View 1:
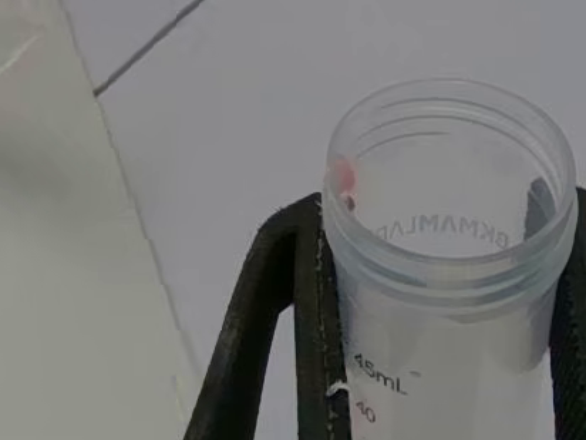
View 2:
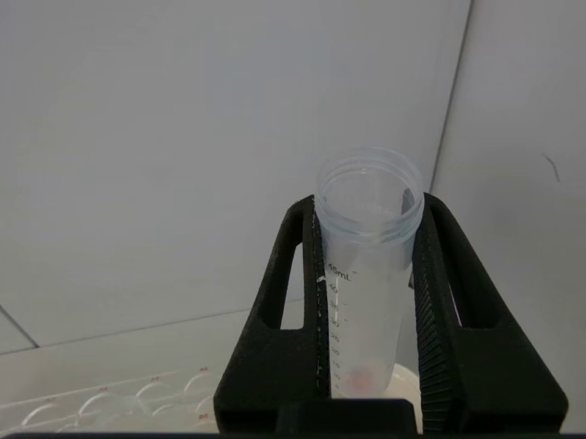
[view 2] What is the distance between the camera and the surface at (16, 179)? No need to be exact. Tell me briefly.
Roughly 12 inches from the viewpoint.
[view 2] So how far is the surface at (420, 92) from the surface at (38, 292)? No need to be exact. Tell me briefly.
About 14 inches.
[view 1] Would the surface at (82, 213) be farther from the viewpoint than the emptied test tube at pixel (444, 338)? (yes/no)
Yes.
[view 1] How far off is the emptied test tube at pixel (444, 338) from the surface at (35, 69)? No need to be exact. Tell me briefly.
approx 14 inches
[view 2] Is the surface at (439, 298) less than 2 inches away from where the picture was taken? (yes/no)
No.
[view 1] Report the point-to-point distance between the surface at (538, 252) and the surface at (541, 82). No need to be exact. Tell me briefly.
~8 inches
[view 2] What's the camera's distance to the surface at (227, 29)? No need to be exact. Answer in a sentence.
Its depth is about 10 inches.
